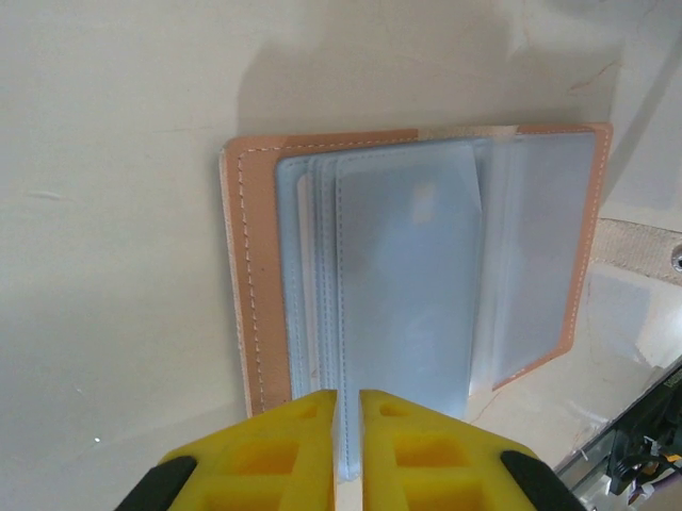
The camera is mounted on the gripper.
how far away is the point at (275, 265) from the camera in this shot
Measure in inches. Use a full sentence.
Looking through the camera, the point at (275, 265) is about 3.9 inches away.
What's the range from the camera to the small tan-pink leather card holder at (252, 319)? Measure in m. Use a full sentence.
The small tan-pink leather card holder at (252, 319) appears at a camera distance of 0.100 meters.
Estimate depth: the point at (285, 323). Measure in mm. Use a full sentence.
The depth of the point at (285, 323) is 103 millimeters.
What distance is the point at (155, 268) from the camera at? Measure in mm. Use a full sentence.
The camera is separated from the point at (155, 268) by 89 millimeters.
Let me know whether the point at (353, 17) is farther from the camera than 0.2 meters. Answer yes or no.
no
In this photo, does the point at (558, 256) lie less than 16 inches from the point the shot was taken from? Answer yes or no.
yes
